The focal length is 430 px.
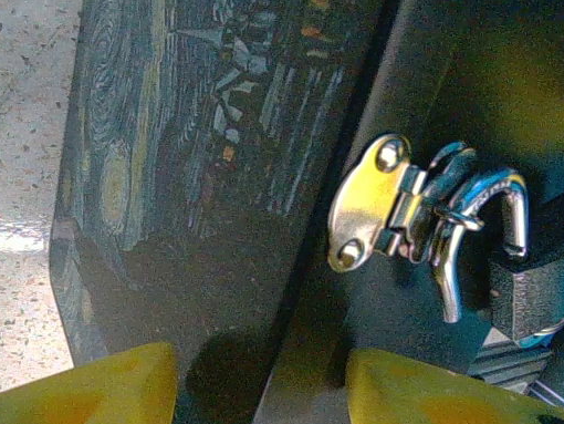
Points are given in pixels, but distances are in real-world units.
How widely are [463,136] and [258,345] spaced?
0.166 ft

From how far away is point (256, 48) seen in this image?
0.252ft

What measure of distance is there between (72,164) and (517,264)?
17.6cm

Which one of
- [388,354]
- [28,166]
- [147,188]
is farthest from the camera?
[28,166]

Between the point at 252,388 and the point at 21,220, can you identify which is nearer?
the point at 252,388

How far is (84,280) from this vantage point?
0.17m

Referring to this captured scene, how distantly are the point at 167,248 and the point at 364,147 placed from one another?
0.200ft

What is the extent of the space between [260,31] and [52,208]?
0.604 ft

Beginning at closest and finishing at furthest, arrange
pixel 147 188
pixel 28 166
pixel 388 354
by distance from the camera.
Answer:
pixel 388 354, pixel 147 188, pixel 28 166

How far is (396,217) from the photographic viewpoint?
0.07 meters

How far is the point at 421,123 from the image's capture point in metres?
0.07

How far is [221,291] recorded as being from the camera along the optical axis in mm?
85

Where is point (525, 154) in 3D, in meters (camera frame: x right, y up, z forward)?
(0.050, 0.012, 0.091)

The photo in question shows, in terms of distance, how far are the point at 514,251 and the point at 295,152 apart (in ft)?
0.19

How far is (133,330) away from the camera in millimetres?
123

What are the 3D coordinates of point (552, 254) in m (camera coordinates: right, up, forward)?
(0.059, -0.009, 0.097)

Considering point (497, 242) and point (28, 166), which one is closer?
point (497, 242)

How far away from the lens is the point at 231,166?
0.08m

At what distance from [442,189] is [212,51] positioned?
0.05 meters

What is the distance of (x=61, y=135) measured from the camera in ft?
0.67

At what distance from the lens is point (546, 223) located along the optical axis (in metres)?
0.10

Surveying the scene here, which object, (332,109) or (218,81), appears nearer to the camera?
(332,109)

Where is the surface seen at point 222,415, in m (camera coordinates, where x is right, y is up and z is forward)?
(-0.012, -0.040, 0.083)
